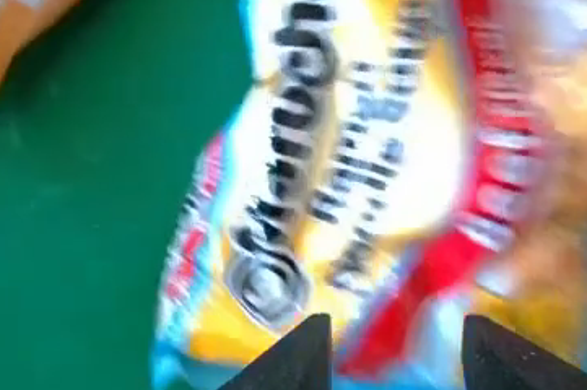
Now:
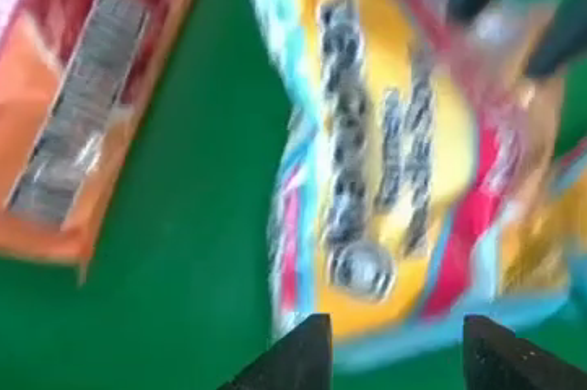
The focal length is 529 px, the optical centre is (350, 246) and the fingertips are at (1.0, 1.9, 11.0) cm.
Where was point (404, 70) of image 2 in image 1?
[387, 40]
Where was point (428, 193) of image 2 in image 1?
[383, 215]
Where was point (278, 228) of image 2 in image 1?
[190, 205]
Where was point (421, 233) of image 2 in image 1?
[360, 262]
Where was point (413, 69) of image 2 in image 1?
[401, 42]
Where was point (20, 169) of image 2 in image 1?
out of view
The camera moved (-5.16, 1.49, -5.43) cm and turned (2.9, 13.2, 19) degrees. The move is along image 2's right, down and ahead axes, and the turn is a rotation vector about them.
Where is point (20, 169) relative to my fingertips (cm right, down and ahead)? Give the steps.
In image 1: out of view, so can't triangulate
Depth by eye ≈ 14.0 cm
Right of the camera ≈ -8.9 cm
Down from the camera ≈ -2.0 cm
Offset = (right, down, depth) - fingertips = (-8.9, -2.0, 14.0) - (1.0, 1.9, 11.0) = (-9.9, -3.9, 3.0) cm
If I closed now, would that point be between the fingertips? no
